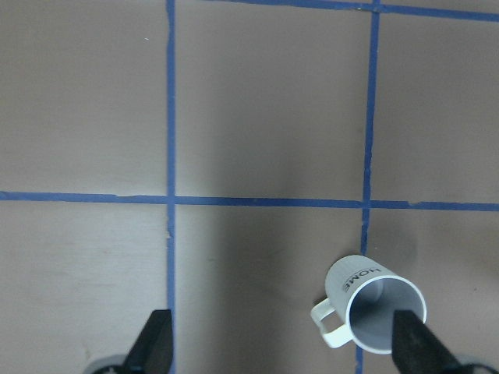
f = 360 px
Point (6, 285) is 0.0 cm above the table.
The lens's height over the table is 45.9 cm.
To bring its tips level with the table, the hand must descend 30.5 cm.
